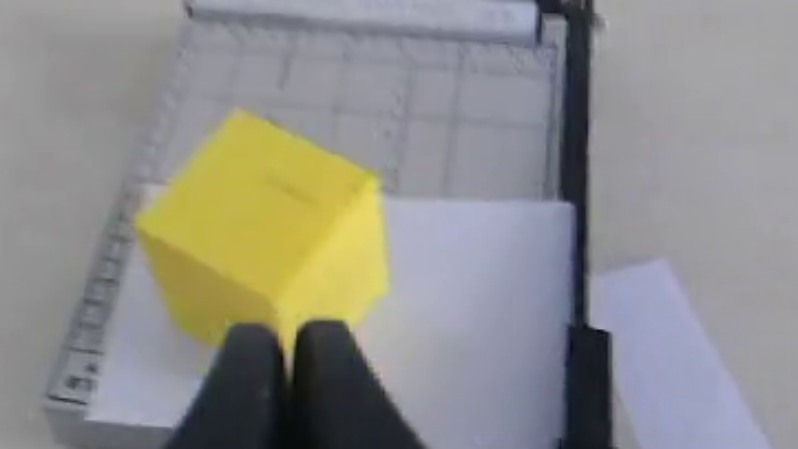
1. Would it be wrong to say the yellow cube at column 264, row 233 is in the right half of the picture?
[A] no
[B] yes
B
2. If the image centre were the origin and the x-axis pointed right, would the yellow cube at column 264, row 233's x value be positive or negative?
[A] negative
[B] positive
A
